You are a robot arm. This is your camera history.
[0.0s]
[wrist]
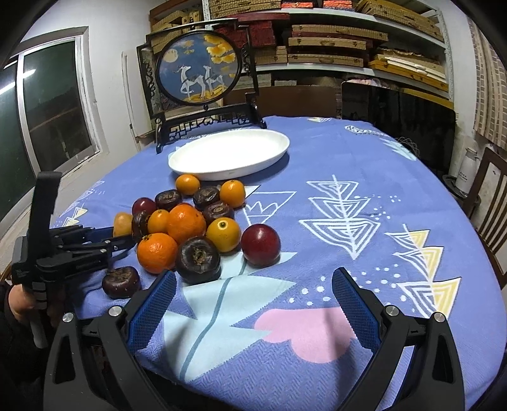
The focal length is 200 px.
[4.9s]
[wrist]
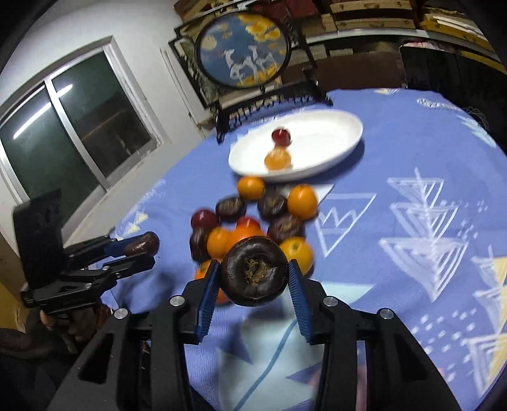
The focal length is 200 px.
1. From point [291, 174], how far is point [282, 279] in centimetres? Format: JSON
{"result_cm": 17.6}
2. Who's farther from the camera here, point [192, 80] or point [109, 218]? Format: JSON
{"result": "point [109, 218]"}
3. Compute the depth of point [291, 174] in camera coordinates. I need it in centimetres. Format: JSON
{"result_cm": 25.8}
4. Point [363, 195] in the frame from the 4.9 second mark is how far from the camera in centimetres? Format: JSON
{"result_cm": 21.4}
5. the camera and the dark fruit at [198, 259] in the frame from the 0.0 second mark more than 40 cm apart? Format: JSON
{"result": false}
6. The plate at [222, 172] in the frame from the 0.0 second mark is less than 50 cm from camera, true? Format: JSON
{"result": true}
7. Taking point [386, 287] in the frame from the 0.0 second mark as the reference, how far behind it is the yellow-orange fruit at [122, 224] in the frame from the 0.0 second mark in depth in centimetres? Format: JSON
{"result_cm": 7.9}
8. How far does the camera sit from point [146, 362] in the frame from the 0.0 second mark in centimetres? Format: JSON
{"result_cm": 9.6}
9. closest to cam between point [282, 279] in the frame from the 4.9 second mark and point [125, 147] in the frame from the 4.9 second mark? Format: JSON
{"result": "point [282, 279] in the frame from the 4.9 second mark"}
